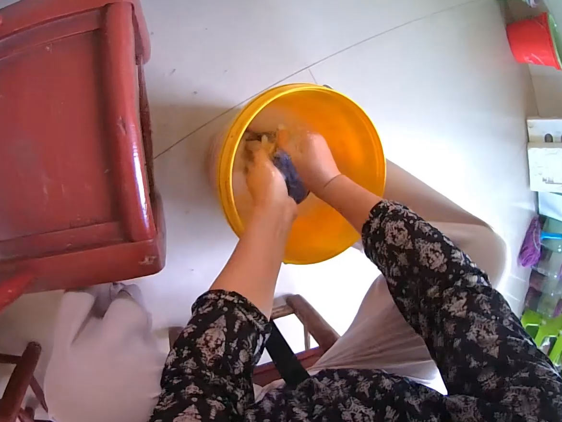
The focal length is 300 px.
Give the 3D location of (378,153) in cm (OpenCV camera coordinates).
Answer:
(16.3, -9.3, 46.5)

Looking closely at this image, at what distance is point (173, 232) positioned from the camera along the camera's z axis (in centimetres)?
62.6

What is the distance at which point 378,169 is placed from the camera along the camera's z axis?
47.5cm

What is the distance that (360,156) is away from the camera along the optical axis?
510mm

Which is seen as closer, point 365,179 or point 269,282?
point 269,282

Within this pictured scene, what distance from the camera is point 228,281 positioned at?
331 mm

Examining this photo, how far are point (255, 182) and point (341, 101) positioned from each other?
0.582 ft

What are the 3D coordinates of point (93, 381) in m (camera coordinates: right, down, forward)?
(-0.145, 0.138, 0.172)

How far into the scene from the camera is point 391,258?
33.4cm

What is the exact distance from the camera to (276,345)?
39.4 centimetres

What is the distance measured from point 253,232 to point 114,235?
0.168 metres

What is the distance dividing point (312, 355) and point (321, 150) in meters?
0.384

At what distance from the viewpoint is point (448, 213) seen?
15.85 inches

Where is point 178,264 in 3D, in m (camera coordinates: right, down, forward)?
(-0.232, 0.123, 0.640)

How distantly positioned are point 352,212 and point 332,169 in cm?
7.7

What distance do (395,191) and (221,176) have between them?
0.908 ft

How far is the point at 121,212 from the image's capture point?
0.981ft

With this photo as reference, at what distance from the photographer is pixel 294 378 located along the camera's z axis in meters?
0.339

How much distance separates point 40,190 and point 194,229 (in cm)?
39.7
